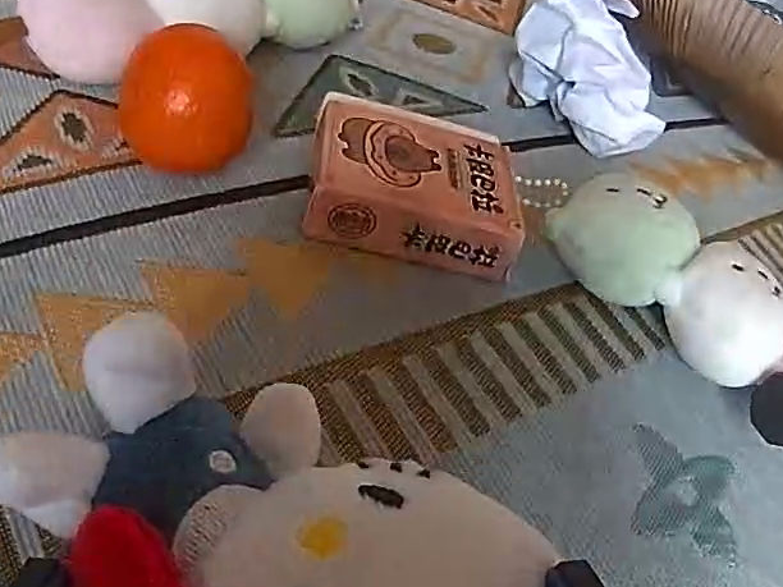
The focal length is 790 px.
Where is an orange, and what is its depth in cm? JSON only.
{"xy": [182, 86], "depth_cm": 18.0}
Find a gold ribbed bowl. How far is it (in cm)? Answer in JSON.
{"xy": [779, 91], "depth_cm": 25.3}
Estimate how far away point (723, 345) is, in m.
0.19
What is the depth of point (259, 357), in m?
0.17
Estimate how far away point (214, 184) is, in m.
0.21
